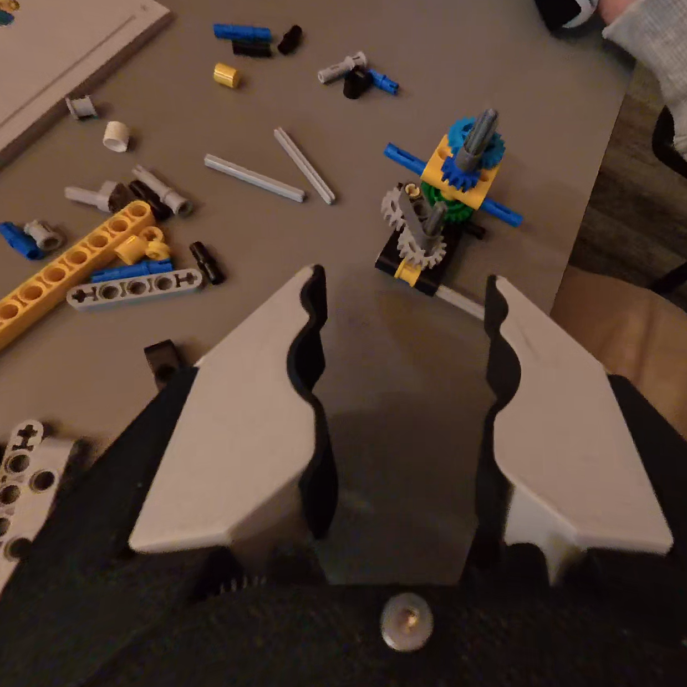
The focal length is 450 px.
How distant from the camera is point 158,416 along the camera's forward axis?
89 mm

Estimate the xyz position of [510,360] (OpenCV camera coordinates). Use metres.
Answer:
(0.038, 0.003, 0.095)

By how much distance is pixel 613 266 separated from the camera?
101.3 cm

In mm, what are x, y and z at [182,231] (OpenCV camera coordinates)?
(-56, -42, 172)

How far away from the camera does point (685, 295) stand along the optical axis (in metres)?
0.991

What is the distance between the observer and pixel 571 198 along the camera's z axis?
0.195 m

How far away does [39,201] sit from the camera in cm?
17.1

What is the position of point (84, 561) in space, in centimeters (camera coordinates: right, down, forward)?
(-3.3, 2.8, 6.8)

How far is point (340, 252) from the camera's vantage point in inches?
6.91

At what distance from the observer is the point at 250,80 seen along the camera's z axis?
0.645 ft

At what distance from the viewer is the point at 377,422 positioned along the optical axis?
157 mm

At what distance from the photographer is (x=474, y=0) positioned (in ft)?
0.754
